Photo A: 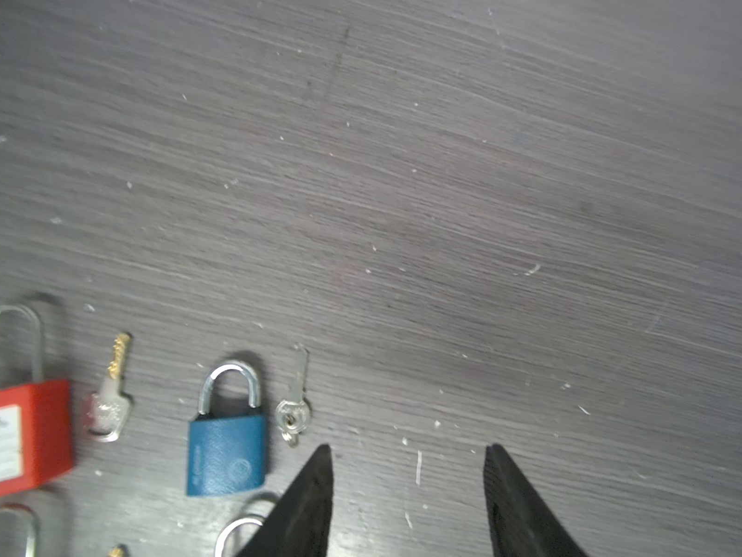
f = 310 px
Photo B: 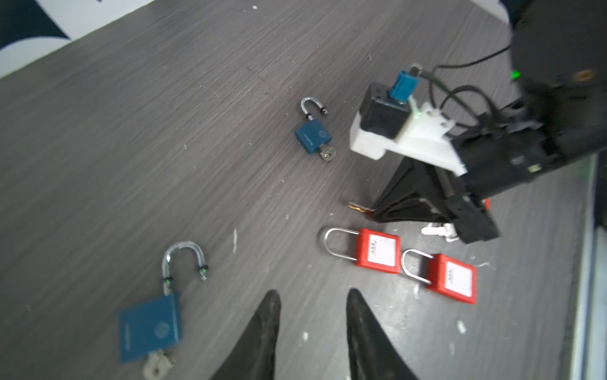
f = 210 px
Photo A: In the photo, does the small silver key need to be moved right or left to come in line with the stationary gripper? right
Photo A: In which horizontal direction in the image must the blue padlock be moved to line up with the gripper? right
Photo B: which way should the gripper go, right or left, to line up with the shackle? left
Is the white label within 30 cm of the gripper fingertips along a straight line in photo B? yes
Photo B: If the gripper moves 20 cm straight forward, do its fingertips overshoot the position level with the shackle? yes
